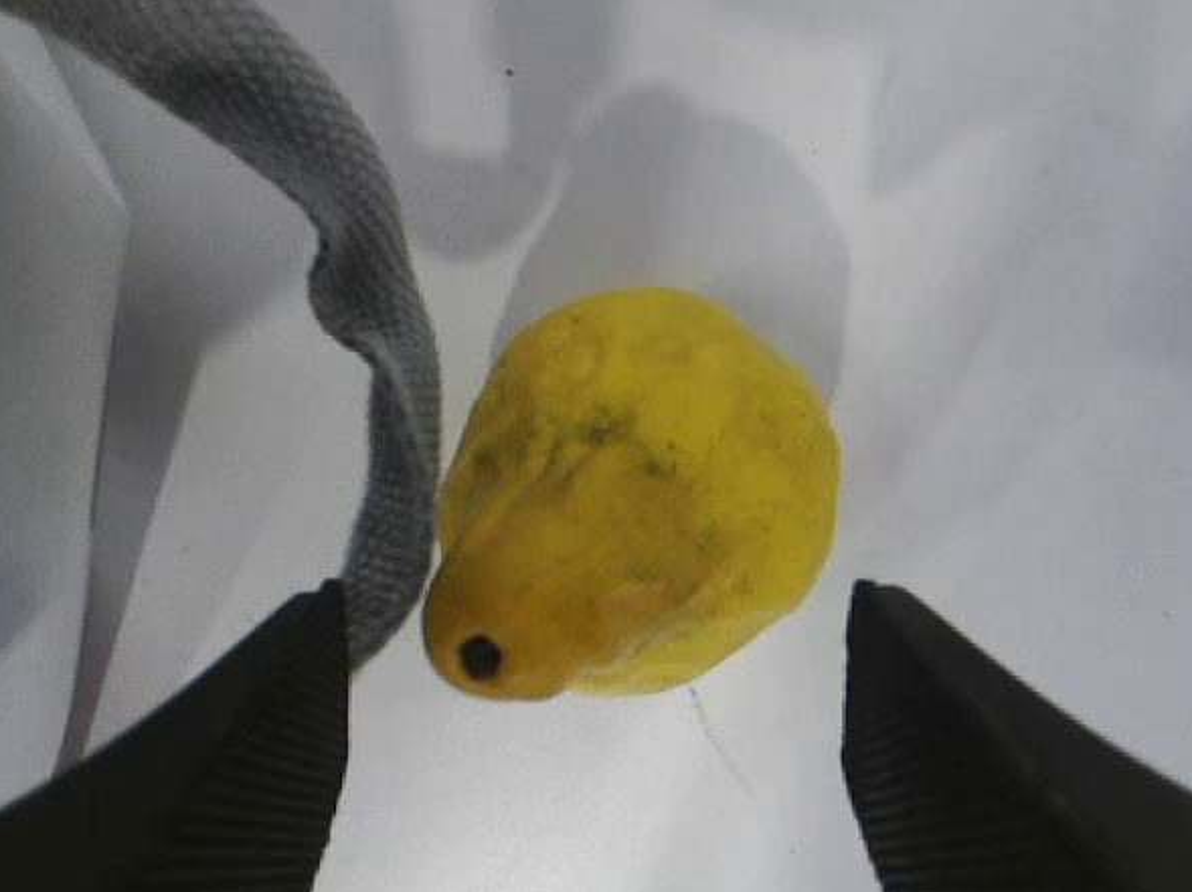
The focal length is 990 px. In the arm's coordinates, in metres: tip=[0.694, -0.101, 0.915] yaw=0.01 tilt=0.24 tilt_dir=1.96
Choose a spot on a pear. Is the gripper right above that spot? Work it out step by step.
Pear: at (636, 504)
Spot straight below the gripper: (601, 585)
Gap right in the image: about 0.005 m
Gap up in the image: about 0.009 m
Image right, in the arm's axes = (cos(yaw), sin(yaw)) = (cos(0.01), sin(0.01)) = (1.000, 0.010)
Image up, in the arm's axes = (-sin(yaw), cos(yaw)) = (-0.010, 1.000)
Move = gap right * image right + gap up * image up = 0.005 * (1.000, 0.010) + 0.009 * (-0.010, 1.000) = (0.005, 0.009) m
Target = tip + move = (0.694, -0.101) + (0.005, 0.009) = (0.699, -0.092) m
Length of the move = sqrt(0.005^2 + 0.009^2) = 0.010 m
Lined up (within 0.02 m)? 0.010 < 0.02, so yes
